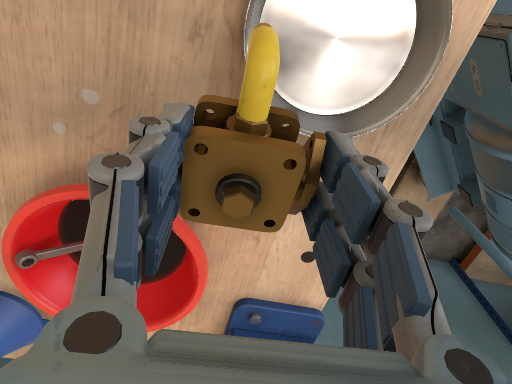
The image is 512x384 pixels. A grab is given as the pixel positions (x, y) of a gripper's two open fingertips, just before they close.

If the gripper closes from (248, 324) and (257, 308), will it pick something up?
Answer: Yes

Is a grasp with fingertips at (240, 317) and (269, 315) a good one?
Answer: Yes

